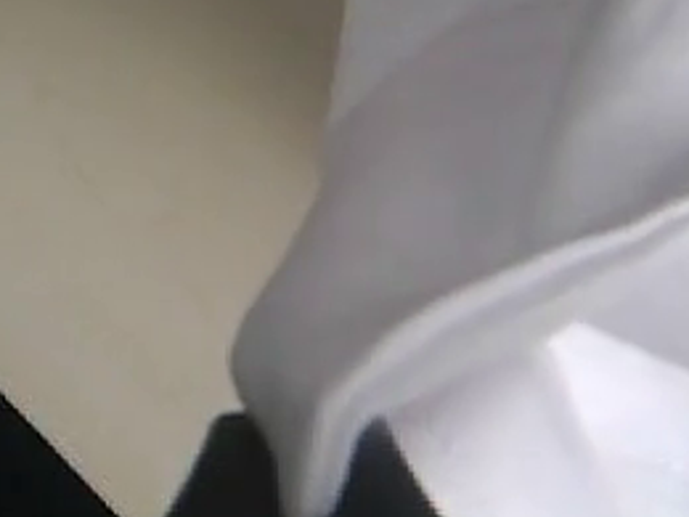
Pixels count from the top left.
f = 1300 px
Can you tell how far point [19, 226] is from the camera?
0.378 metres.
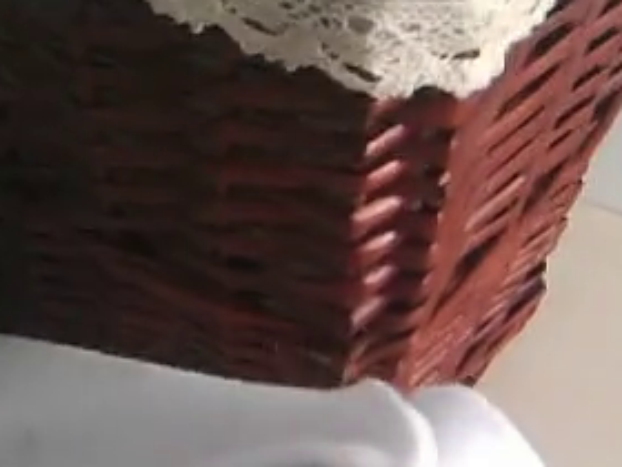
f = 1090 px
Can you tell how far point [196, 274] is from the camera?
0.316 metres.
